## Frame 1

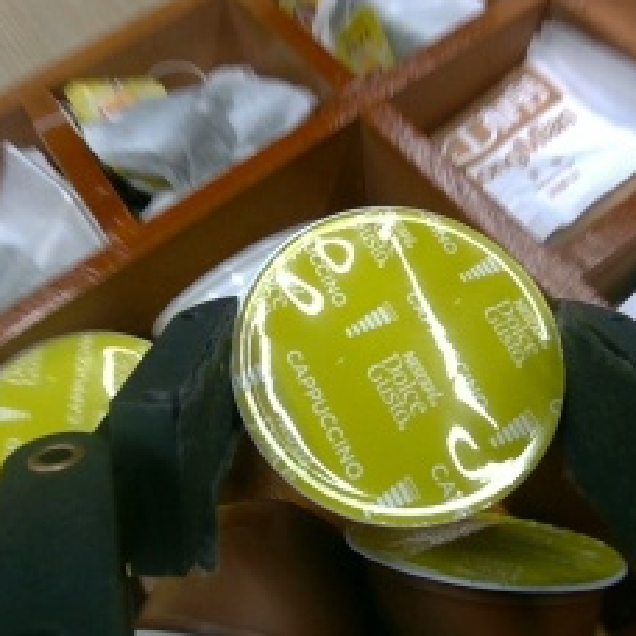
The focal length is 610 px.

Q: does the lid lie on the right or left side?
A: Left
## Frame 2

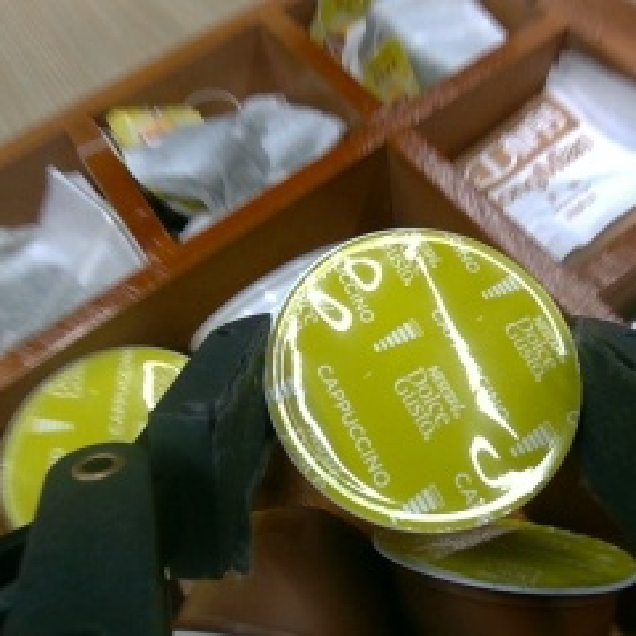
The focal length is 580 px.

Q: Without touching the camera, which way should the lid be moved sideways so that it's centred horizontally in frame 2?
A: Right
